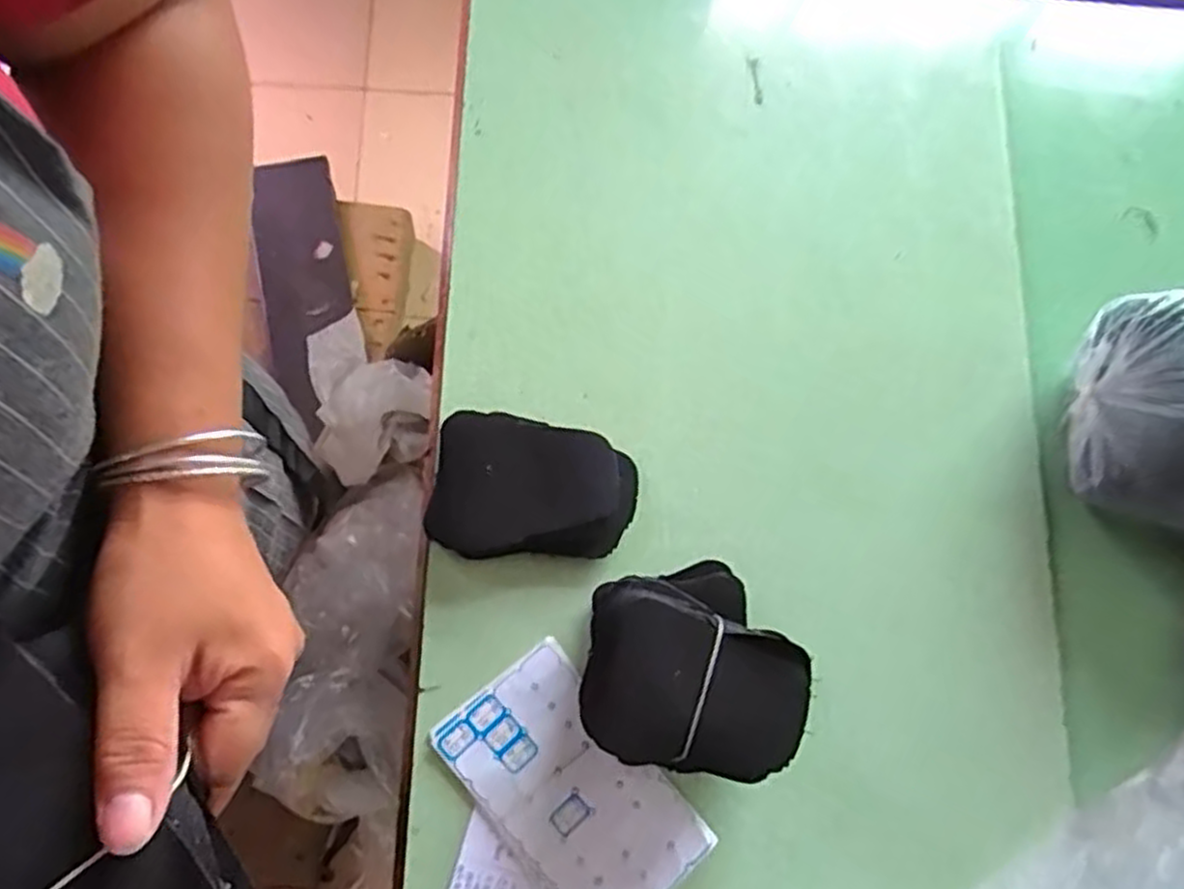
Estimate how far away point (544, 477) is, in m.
0.606
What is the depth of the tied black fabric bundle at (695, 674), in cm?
57.1
